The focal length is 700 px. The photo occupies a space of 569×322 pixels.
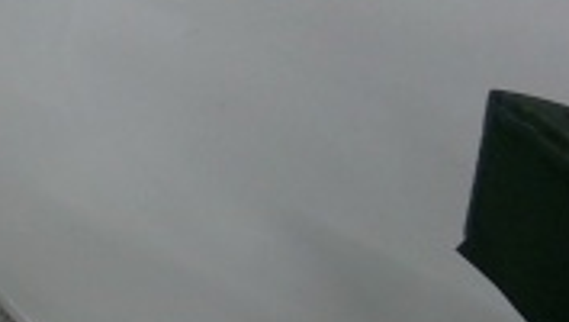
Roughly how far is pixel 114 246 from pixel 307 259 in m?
0.035

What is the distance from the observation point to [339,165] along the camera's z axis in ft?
0.471

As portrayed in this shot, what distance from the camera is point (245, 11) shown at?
0.515ft

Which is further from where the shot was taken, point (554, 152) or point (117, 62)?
point (117, 62)

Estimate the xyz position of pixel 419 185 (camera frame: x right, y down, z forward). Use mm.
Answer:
(25, 4, 144)

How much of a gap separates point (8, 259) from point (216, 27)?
71 millimetres

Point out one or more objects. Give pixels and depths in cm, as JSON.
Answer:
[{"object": "white plate", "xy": [352, 82], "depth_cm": 15.3}]

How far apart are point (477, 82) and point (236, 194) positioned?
5.9cm

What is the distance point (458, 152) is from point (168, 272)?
63mm

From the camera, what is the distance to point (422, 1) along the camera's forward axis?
0.166m

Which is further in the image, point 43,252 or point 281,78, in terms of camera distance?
point 281,78

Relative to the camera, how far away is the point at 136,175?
0.133 m

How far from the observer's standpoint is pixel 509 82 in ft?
0.524

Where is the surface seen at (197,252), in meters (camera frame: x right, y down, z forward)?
(-0.016, 0.016, 0.129)

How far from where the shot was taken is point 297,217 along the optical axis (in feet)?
0.448

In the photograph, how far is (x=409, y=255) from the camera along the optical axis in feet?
0.450

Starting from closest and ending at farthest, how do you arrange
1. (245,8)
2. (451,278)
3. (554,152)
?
(554,152)
(451,278)
(245,8)

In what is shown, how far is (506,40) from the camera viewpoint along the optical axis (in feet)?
0.541
